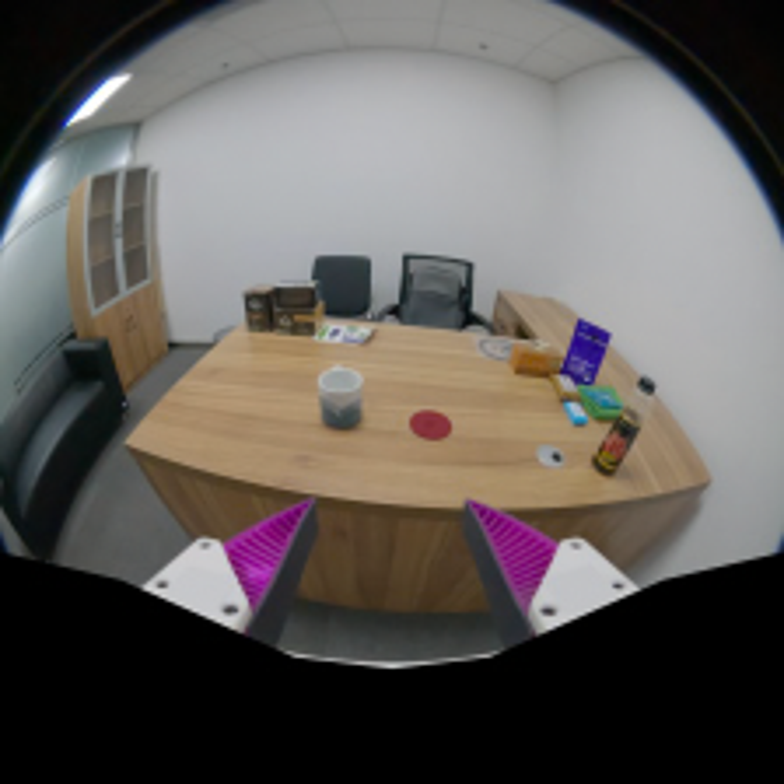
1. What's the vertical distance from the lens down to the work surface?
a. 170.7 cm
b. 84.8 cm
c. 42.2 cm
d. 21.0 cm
c
